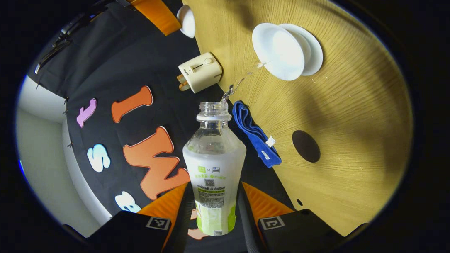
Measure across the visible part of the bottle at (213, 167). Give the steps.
True span ~ 4.6 cm
Endpoints: (189, 173), (243, 162)
Apparent span = sqrt((243 - 189)**2 + (173 - 162)**2) = 55 px
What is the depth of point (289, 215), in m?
0.061
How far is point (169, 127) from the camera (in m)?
0.611
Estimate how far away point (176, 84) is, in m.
0.629
